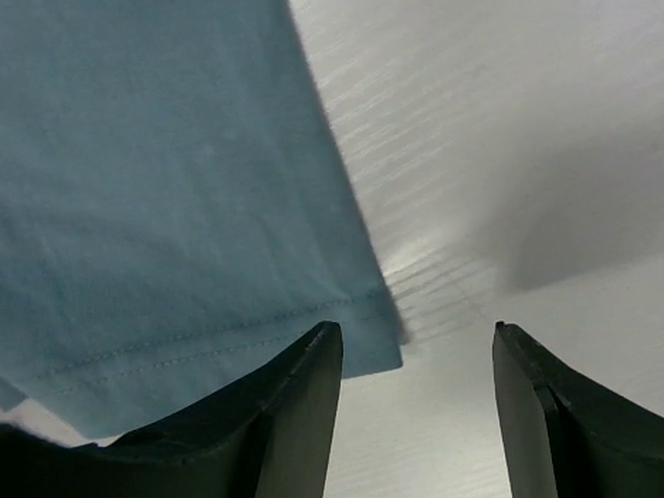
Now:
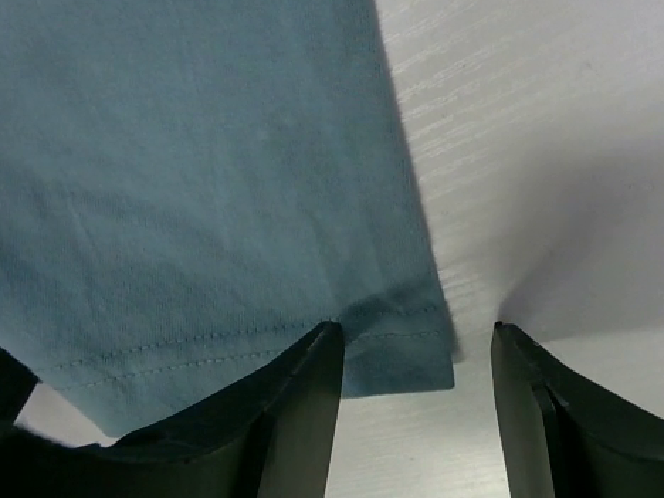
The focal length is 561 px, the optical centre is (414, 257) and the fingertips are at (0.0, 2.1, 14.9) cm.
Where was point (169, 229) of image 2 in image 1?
[131, 242]
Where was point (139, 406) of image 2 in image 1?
[113, 408]
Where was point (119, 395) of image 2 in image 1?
[94, 399]
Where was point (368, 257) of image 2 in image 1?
[313, 253]
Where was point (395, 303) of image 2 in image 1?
[342, 292]
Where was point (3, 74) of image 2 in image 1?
out of view
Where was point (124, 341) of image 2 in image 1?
[95, 348]
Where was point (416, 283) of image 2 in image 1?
[358, 272]
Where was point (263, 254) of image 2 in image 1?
[219, 259]
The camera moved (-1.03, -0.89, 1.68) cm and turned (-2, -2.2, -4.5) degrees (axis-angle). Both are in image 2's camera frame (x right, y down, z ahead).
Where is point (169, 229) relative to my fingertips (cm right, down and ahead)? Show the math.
In image 1: (131, 242)
Lens distortion: small
Corrected for the turn = (131, 242) rotated by (2, 2.2, 4.5) degrees = (160, 202)
Parallax in y = 202 - 229 = -27 px
Pixels from centre = 202 - 257 = -55 px
Depth = (focal length * move down - pixels from centre * move ahead) / parallax = (561 * (-0.89) - (-55) * 1.68) / (-27) = (-499.29 - (-92.4)) / (-27) = -406.89 / (-27) = 15.1 cm
Right of the camera = (x - centre x) * depth / focal length = (169 - 414) * 15.1 / 561 = -6.6 cm
Down from the camera = (y - centre y) * depth / focal length = (229 - 257) * 15.1 / 561 = -0.8 cm
From the fingertips = (right, down, depth) - fingertips = (-6.6, -0.8, 15.1) - (0.0, 2.1, 14.9) = (-6.6, -2.9, 0.2) cm
Between the fingers? no
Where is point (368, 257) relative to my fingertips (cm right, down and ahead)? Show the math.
In image 1: (313, 253)
Lens distortion: small
Corrected for the turn = (313, 253) rotated by (2, 2.2, 4.5) degrees = (336, 226)
Parallax in x = 336 - 368 = -32 px
Pixels from centre = 336 - 414 = -78 px
Depth = (focal length * move right - pixels from centre * move ahead) / parallax = (561 * (-1.03) - (-78) * 1.68) / (-32) = (-577.83 - (-131.04)) / (-32) = -446.79 / (-32) = 14.0 cm
Right of the camera = (x - centre x) * depth / focal length = (368 - 414) * 14.0 / 561 = -1.1 cm
Down from the camera = (y - centre y) * depth / focal length = (257 - 257) * 14.0 / 561 = 0.0 cm
From the fingertips = (right, down, depth) - fingertips = (-1.1, 0.0, 14.0) - (0.0, 2.1, 14.9) = (-1.1, -2.1, -0.9) cm
Between the fingers? no
